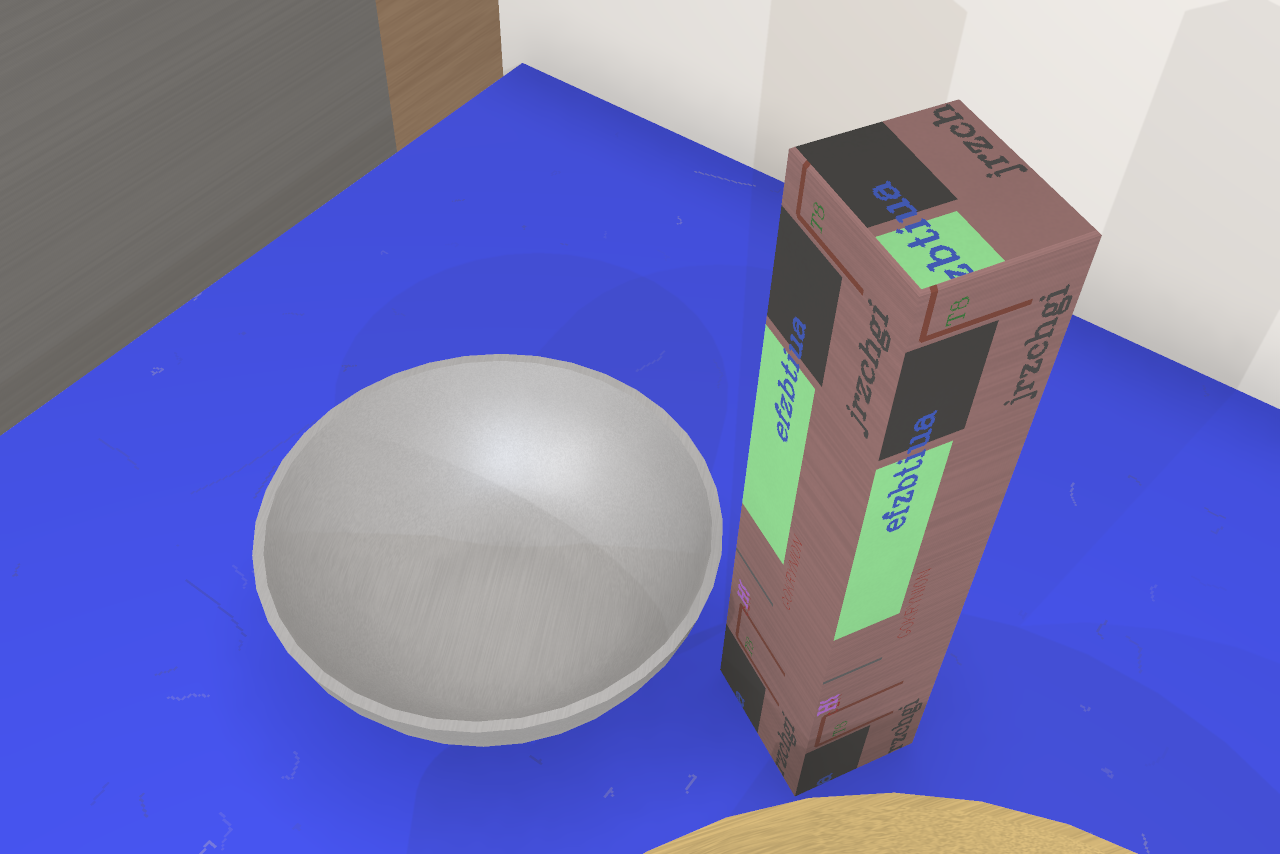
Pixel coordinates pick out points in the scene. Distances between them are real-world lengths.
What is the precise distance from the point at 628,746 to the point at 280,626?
0.340ft

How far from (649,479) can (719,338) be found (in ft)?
0.32

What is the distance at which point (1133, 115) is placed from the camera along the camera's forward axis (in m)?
0.43

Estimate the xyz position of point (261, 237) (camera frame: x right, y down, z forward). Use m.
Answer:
(-0.193, -0.097, 0.677)

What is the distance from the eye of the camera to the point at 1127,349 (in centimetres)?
48.6

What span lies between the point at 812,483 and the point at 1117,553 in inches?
7.13

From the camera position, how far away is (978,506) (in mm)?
290

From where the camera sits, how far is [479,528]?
42.0 cm

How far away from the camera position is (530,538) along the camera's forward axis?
419 mm

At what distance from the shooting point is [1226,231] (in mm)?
438

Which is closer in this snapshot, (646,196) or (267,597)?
(267,597)

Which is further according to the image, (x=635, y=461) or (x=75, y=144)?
(x=75, y=144)

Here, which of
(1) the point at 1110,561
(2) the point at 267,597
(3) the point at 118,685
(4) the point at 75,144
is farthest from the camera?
(4) the point at 75,144

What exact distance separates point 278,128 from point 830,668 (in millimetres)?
450

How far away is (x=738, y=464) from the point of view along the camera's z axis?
446mm

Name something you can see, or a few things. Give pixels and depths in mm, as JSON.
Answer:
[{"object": "box", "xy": [888, 422], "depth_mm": 248}]

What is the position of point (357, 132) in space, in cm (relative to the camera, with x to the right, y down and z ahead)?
(-14.9, -15.5, 70.0)

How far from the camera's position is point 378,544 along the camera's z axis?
407 mm
